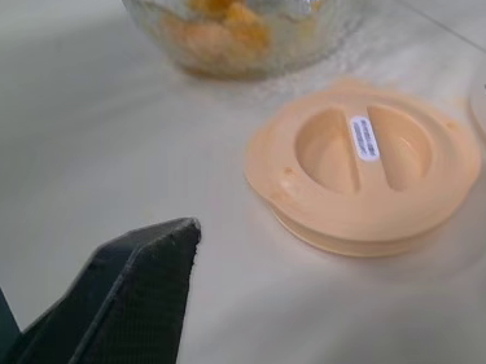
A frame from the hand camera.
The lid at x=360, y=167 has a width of 0.124 m.
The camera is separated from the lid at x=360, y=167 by 0.294 m.
